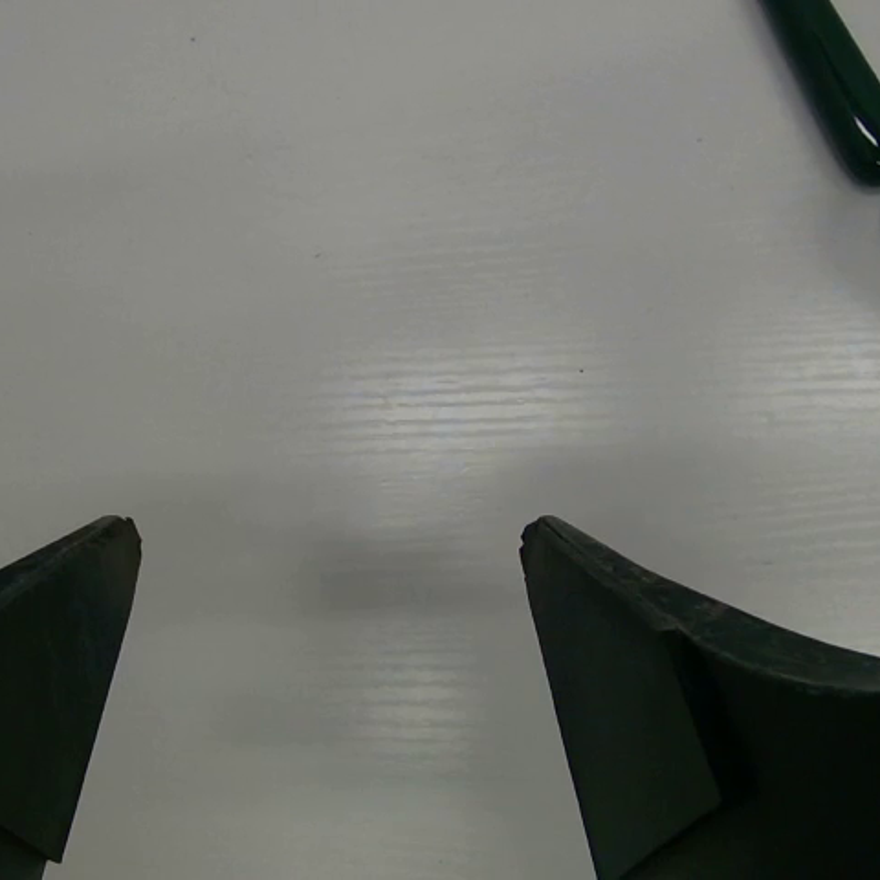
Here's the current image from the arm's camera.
- the green handle approach depth from the fingertips: 10.4 cm
- left or right from the fingertips to the green handle: right
